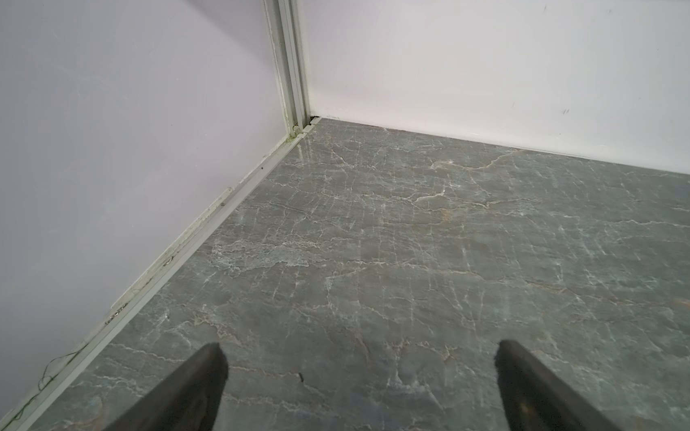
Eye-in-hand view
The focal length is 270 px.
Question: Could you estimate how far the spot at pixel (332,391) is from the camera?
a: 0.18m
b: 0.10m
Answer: a

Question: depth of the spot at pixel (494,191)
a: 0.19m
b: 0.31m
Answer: b

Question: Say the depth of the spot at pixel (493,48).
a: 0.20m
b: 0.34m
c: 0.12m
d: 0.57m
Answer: b

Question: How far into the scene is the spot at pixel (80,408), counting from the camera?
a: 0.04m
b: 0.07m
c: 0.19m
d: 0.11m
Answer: c

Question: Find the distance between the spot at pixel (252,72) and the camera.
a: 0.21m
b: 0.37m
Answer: b

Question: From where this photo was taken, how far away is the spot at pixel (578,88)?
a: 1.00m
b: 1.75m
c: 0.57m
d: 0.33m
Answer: d

